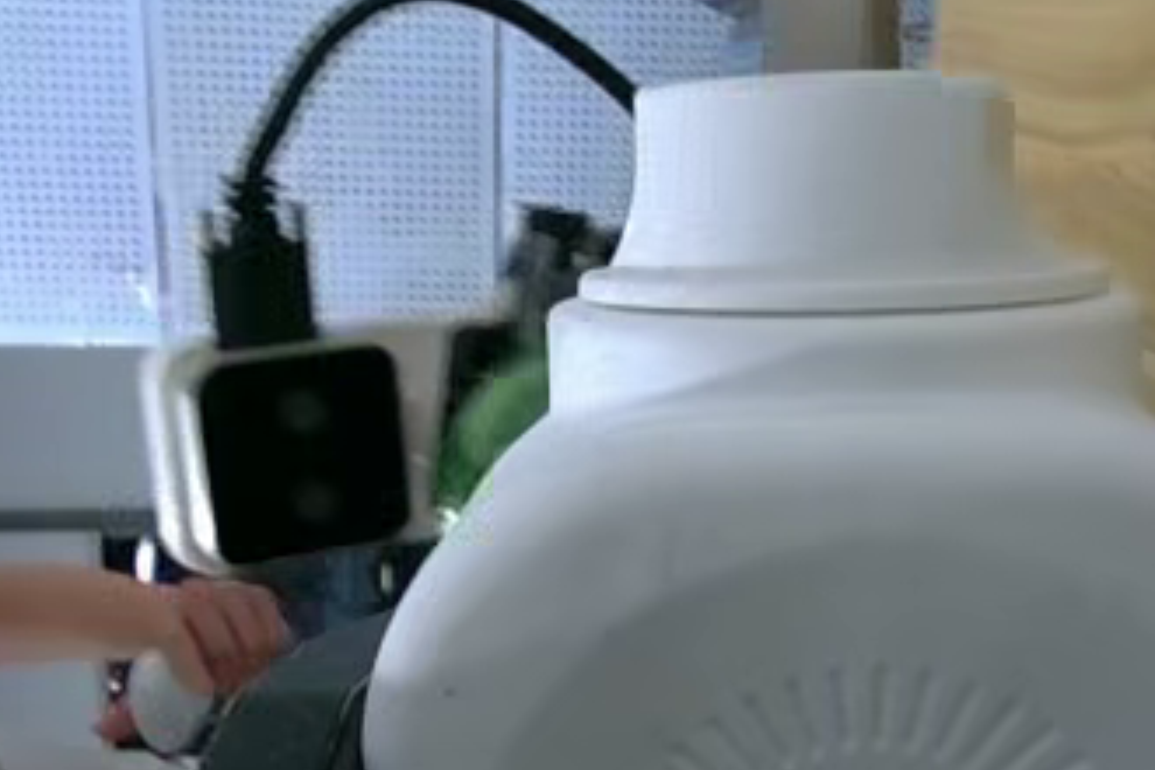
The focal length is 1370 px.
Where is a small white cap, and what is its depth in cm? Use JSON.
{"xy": [792, 194], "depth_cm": 7.4}
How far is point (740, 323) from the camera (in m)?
0.073
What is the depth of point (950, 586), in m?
0.070
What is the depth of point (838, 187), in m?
0.073
